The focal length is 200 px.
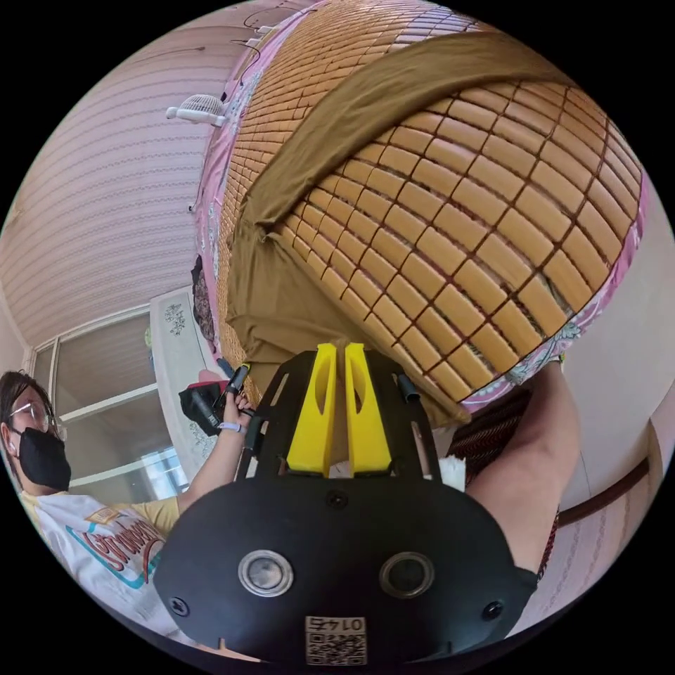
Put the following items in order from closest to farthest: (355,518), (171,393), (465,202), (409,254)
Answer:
(355,518) → (465,202) → (409,254) → (171,393)

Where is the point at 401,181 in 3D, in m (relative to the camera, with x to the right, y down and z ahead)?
(0.057, -0.150, 0.140)

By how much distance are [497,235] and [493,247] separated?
10 millimetres

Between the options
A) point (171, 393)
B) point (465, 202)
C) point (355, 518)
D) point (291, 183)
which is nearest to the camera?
point (355, 518)

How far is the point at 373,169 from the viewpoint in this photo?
15.4 centimetres

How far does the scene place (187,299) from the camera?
165.4 cm

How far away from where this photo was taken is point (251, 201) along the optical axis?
0.374 metres

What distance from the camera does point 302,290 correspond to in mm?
295

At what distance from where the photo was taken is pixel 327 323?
0.269 meters

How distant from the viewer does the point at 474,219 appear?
0.367ft

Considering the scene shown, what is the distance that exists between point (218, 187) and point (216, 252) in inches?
11.93

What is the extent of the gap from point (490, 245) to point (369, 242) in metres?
0.117

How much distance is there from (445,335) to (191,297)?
229.5 centimetres

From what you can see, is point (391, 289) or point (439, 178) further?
point (391, 289)

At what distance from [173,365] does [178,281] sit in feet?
3.159

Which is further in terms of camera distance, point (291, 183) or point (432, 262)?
point (291, 183)

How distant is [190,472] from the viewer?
3.220 ft

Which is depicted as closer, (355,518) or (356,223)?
(355,518)

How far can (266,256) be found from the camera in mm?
363

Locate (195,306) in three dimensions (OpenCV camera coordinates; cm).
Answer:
(-117.6, -30.5, 134.0)

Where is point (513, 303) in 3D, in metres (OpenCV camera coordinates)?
(0.128, -0.030, 0.110)

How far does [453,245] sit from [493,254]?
33 mm

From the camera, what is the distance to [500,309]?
11.9 cm
